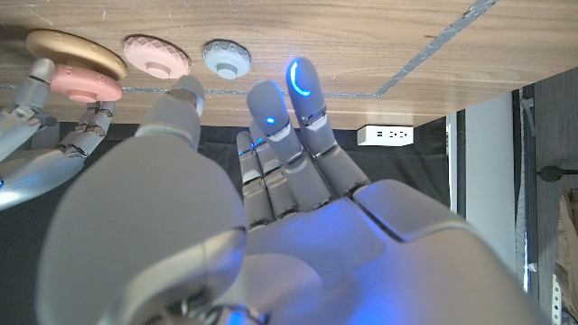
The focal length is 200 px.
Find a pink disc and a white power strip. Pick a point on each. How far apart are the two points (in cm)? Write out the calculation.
Pink disc: pixel (81, 84), depth ≈ 25.2 cm
White power strip: pixel (374, 134), depth ≈ 58.3 cm
Gap across the image ≈ 51.2 cm
Depth gap = 58.3 - 25.2 = 33.1 cm
Straight-line distance = sqrt(gap across the image^2 + depth gap^2) = sqrt(51.2^2 + 33.1^2) = 61.0 cm
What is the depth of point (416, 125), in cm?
56.7
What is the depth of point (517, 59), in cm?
26.1
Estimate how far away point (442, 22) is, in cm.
20.4
